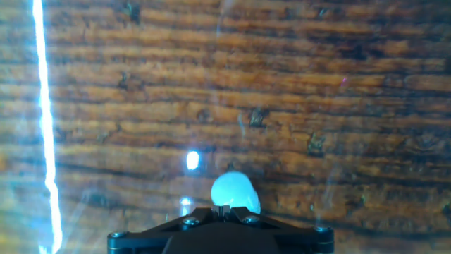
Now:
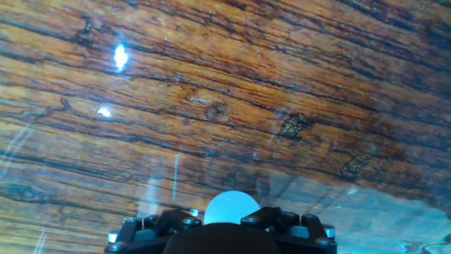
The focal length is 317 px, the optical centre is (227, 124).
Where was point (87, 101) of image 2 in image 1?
[130, 122]
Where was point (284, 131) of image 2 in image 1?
[252, 122]
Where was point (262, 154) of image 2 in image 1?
[244, 143]
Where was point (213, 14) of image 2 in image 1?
[184, 56]
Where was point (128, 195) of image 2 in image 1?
[165, 193]
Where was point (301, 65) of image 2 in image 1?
[243, 74]
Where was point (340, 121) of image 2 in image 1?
[286, 107]
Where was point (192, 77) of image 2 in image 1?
[183, 95]
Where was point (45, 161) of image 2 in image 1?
[111, 172]
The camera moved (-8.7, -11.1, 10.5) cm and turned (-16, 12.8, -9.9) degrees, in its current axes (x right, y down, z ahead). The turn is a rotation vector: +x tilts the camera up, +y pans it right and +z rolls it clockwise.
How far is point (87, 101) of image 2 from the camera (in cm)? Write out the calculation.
In image 1: (130, 122)
Lens distortion: small
Without the rotation = (130, 122) rotated by (16, -12.8, 9.9) degrees = (48, -1)
Shift in y = -1 - 101 = -102 px
Pixels from centre = -1 - 124 = -125 px
Depth = (focal length * move down - pixels from centre * move ahead) / shift = (317 * (-11.1) - (-125) * 10.5) / (-102) = (-3518.7 - (-1312.5)) / (-102) = -2206.2 / (-102) = 21.6 cm
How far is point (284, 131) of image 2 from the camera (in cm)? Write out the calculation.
In image 1: (252, 122)
Lens distortion: small
Without the rotation = (252, 122) rotated by (16, -12.8, 9.9) degrees = (188, 29)
Shift in y = 29 - 131 = -102 px
Pixels from centre = 29 - 124 = -95 px
Depth = (focal length * move down - pixels from centre * move ahead) / shift = (317 * (-11.1) - (-95) * 10.5) / (-102) = (-3518.7 - (-997.5)) / (-102) = -2521.2 / (-102) = 24.7 cm
